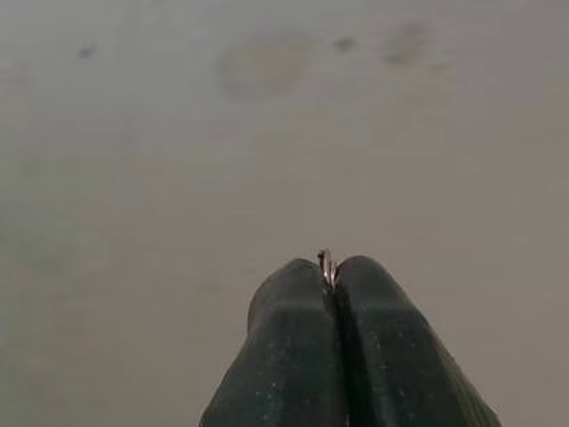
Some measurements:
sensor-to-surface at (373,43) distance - 36.8 centimetres
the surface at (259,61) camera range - 41.5 centimetres
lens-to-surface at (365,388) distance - 6.4 centimetres
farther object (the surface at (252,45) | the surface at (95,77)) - the surface at (95,77)
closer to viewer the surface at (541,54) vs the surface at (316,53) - the surface at (541,54)
